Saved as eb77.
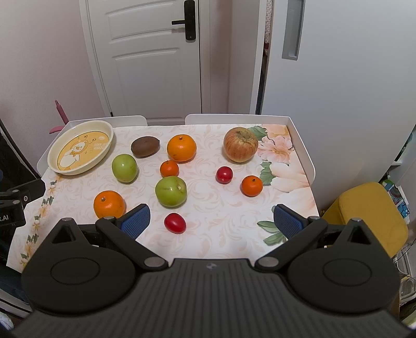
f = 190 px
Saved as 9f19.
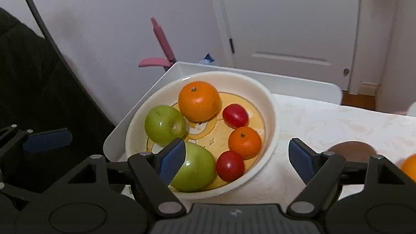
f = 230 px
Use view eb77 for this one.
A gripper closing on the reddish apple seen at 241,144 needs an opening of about 70 millimeters.
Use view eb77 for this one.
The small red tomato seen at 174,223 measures 37 millimeters across.
